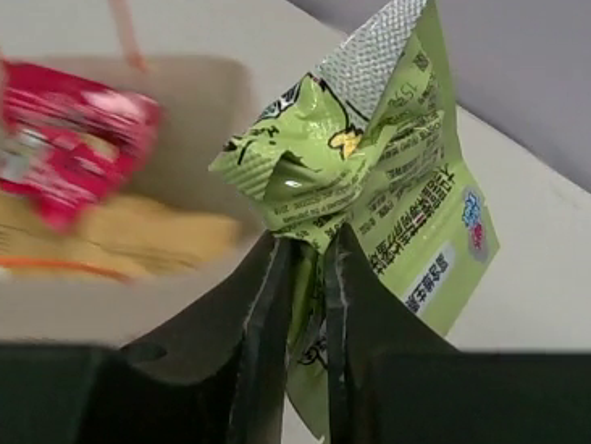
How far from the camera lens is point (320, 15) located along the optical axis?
0.763 m

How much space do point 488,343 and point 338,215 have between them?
43.9 centimetres

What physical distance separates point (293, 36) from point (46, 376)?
2.443 ft

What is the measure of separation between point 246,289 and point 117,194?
0.285m

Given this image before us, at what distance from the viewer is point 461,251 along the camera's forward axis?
197 mm

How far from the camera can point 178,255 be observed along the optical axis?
1.046 ft

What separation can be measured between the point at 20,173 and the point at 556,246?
0.461 m

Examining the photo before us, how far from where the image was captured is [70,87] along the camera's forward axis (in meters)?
0.367

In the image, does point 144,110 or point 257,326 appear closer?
point 257,326

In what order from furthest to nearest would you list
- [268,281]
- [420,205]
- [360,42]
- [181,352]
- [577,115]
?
1. [577,115]
2. [420,205]
3. [360,42]
4. [268,281]
5. [181,352]

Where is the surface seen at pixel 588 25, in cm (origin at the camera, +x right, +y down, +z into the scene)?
(24.6, -16.5, 50.3)

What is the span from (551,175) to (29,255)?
494 mm

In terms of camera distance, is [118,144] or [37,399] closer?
[37,399]

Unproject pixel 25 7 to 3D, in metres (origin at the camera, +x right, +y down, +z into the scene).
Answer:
(-0.336, -0.268, 0.786)

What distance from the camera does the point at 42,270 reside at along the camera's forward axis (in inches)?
13.72

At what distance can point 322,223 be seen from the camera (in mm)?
136

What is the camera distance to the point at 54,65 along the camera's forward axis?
0.377 m

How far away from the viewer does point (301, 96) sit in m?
0.140

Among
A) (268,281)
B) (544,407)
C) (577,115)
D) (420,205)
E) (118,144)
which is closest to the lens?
(544,407)

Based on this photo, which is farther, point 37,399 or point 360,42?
point 360,42

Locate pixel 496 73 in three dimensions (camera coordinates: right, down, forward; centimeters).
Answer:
(20.2, -14.9, 61.4)

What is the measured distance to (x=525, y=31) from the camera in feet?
1.818
